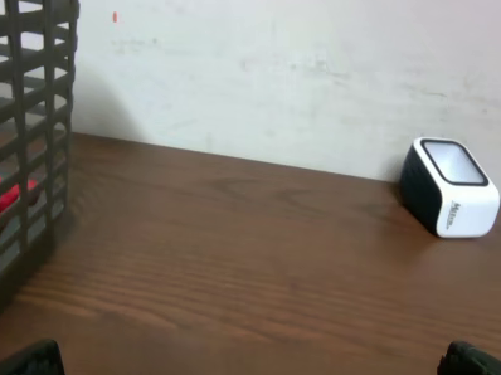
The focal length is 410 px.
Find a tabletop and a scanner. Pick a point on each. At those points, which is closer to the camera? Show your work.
Tabletop: at (283, 307), depth: about 35.0 cm
Scanner: at (450, 189), depth: about 46.4 cm
Compare the depths: 35.0 < 46.4
Answer: tabletop
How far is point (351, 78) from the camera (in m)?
0.537
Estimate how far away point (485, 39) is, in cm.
50.8
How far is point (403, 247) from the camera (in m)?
0.462
